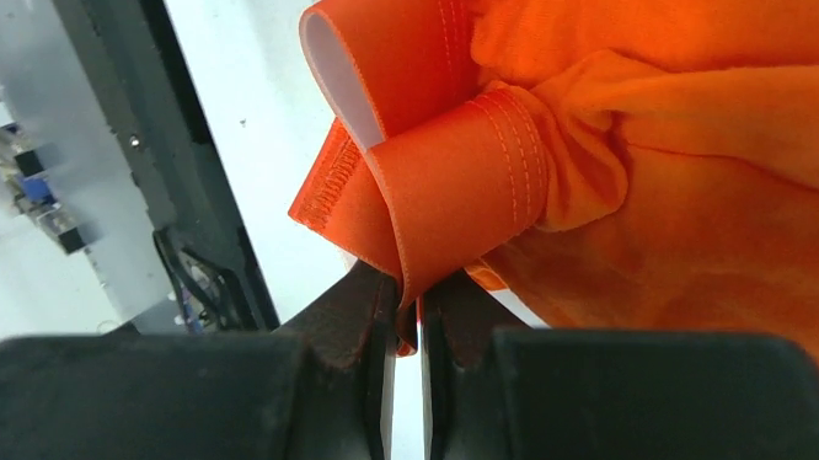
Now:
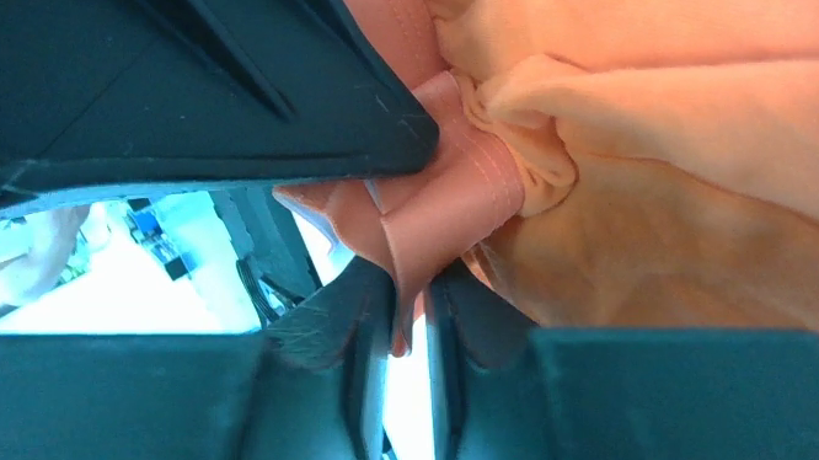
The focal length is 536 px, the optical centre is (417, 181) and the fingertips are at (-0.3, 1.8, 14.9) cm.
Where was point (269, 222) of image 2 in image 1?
[198, 190]
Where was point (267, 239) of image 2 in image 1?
[193, 208]
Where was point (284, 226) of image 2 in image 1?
[217, 197]
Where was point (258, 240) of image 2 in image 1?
[183, 210]
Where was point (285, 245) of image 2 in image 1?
[215, 215]
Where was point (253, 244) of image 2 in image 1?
[176, 214]
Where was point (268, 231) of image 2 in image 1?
[196, 201]
